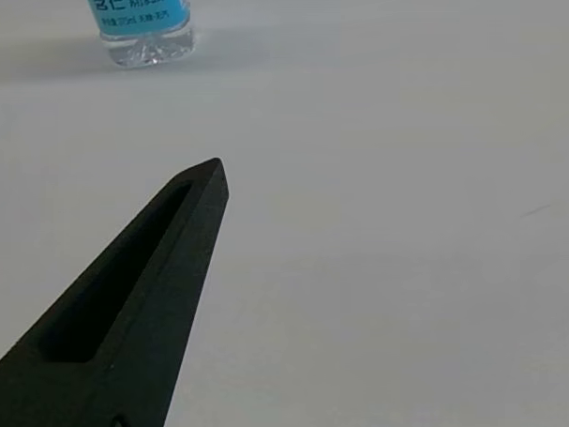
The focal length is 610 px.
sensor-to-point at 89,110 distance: 38.3cm.
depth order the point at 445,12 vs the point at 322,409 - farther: The point at 445,12.
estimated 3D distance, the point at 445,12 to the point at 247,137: 17.8cm.
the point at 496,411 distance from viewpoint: 18.8cm.
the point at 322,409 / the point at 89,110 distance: 25.2cm.
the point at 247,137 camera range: 33.2cm.
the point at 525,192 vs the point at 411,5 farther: The point at 411,5.
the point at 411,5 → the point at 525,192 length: 21.3cm.
